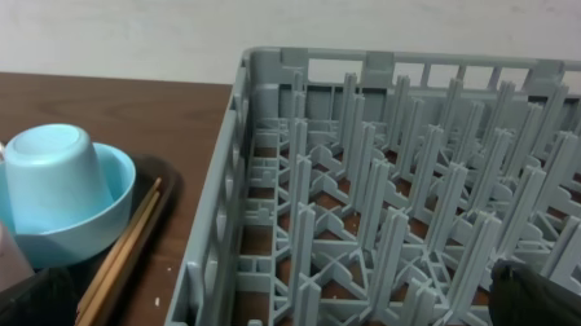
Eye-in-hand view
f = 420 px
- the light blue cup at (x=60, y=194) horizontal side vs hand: left
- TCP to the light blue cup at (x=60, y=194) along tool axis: 0.169 meters
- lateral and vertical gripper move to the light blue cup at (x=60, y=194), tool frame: left 0.144 meters, then down 0.075 meters
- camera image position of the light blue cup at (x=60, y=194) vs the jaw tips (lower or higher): higher
